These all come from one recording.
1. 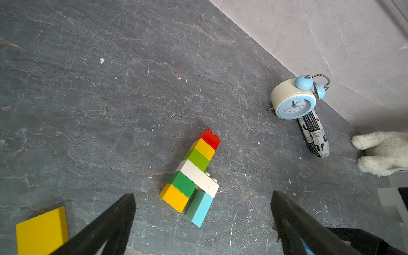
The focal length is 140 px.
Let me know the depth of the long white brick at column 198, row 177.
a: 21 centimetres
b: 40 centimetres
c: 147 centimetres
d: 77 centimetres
a
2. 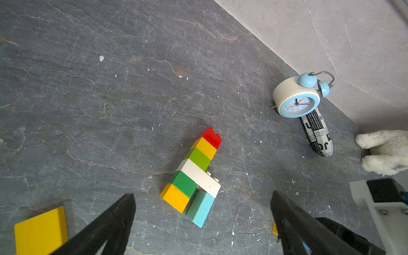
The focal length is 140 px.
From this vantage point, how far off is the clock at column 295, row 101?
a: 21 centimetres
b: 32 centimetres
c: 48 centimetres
b
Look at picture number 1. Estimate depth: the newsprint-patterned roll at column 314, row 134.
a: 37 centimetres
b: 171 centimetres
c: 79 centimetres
a
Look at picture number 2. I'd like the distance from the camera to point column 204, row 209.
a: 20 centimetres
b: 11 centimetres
a
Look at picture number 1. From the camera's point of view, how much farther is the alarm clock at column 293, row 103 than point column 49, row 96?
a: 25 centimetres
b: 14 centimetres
b
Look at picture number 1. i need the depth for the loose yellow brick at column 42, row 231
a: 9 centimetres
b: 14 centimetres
b
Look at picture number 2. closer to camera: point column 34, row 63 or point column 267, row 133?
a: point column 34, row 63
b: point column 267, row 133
a
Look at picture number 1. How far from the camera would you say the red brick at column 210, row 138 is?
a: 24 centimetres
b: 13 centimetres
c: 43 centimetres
a
